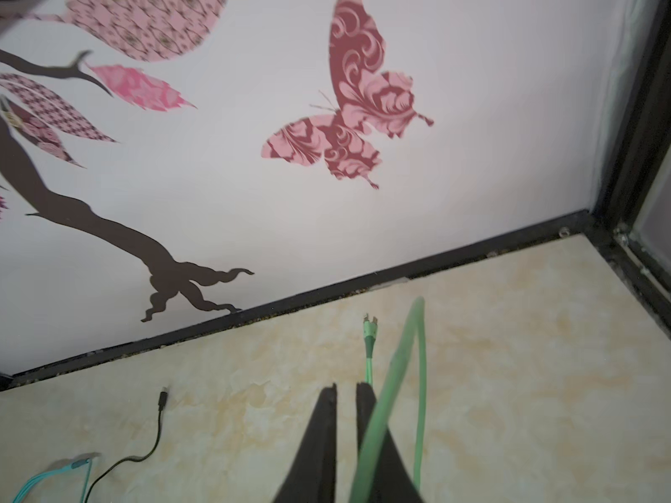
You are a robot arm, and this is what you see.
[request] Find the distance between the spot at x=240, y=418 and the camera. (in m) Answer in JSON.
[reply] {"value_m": 0.368}
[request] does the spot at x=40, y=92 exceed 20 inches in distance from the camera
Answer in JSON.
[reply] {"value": false}
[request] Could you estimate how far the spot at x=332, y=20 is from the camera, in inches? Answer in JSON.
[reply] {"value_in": 9.0}
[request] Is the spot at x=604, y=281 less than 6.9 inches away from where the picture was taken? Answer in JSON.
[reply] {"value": false}
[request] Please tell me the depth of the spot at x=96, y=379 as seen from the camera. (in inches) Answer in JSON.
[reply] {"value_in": 20.9}
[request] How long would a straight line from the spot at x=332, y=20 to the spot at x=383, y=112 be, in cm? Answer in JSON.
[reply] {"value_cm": 9.0}
